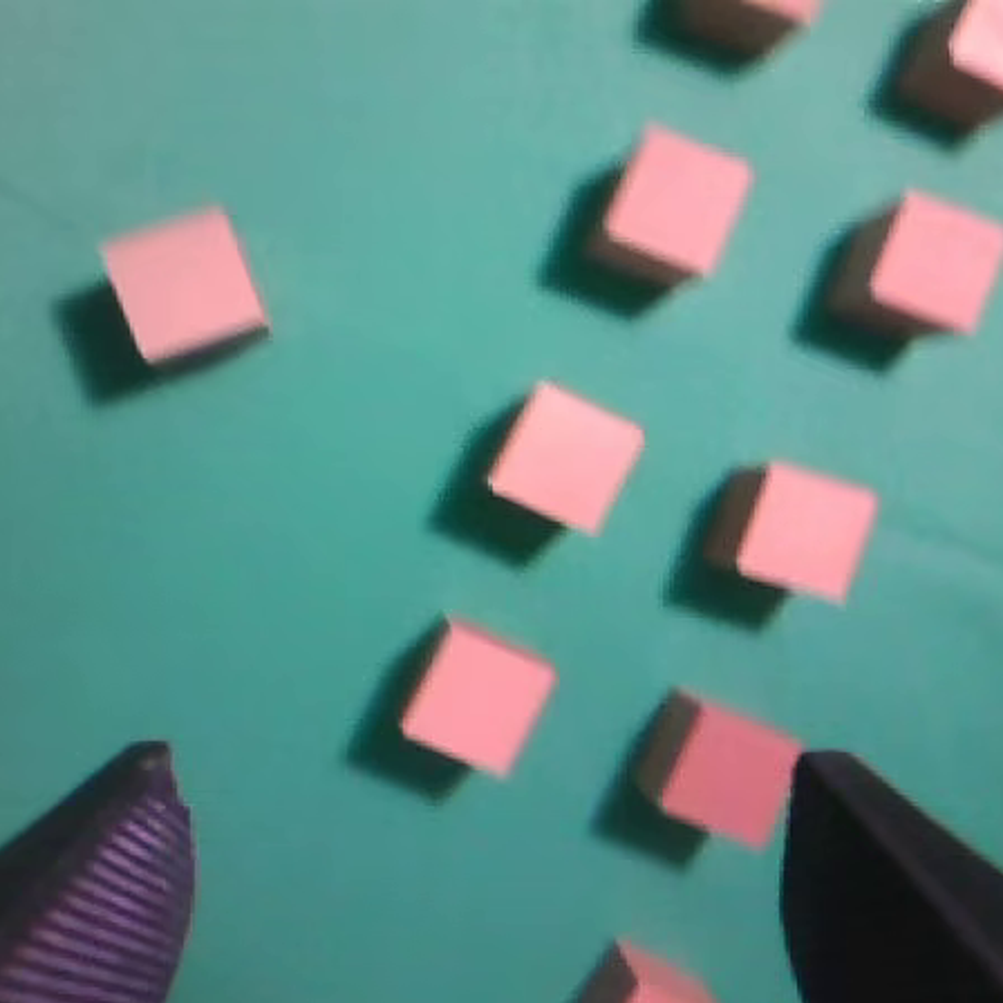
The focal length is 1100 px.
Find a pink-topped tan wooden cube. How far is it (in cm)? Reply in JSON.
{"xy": [679, 195], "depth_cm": 31.2}
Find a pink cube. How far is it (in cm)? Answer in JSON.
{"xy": [182, 280], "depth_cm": 29.4}
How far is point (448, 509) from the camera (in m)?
0.346
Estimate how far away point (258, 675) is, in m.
0.345
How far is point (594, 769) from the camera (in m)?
0.358
